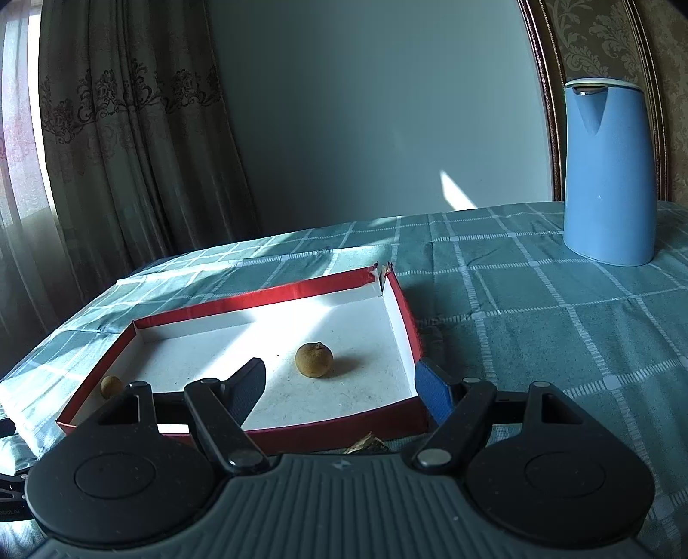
What's the grasp width for the longan, in cm? A rough figure will do. Tell me briefly. -> Probably around 3 cm.
